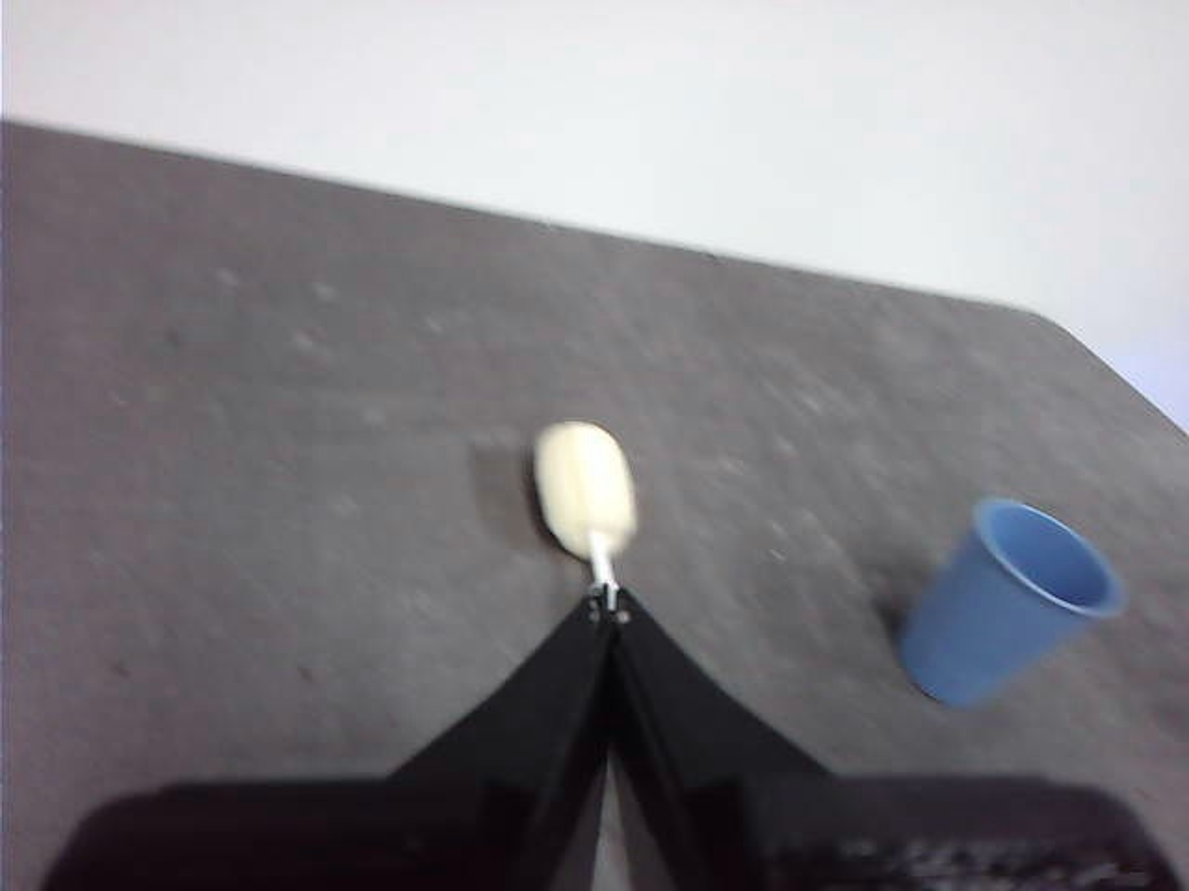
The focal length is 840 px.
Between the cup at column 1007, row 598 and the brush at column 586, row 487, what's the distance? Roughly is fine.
The distance is about 22 centimetres.
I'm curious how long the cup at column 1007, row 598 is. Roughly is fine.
I'd say 12 centimetres.
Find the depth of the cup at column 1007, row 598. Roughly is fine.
Around 44 centimetres.
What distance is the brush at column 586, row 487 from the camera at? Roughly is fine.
44 centimetres.
